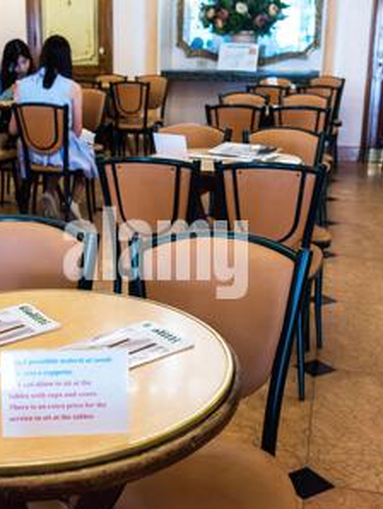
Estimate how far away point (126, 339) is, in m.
1.513
